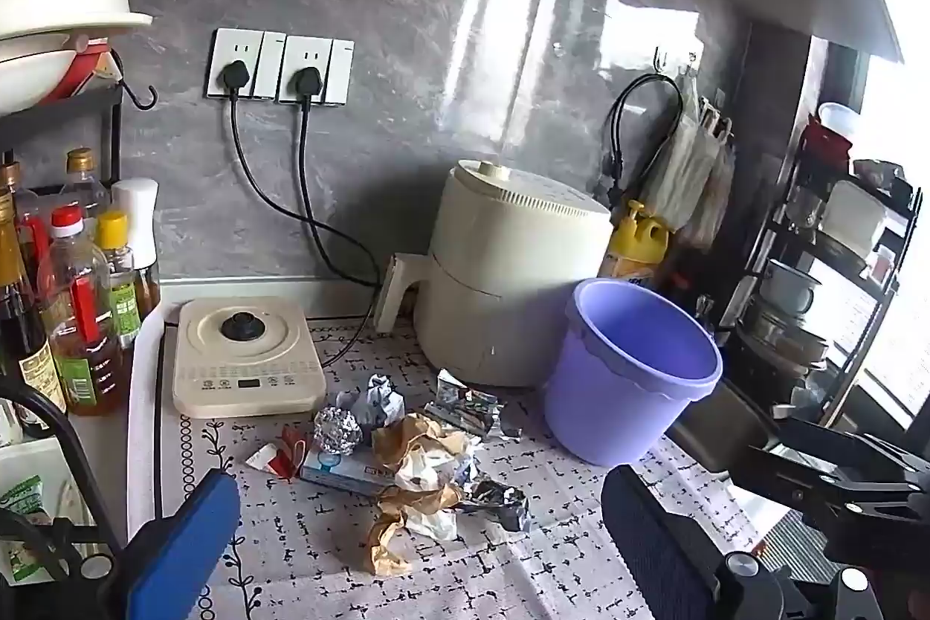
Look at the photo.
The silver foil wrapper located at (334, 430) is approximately 4 centimeters in width.
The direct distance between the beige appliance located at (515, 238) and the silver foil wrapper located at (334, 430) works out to 28 centimeters.
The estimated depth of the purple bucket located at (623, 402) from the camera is 43 centimeters.
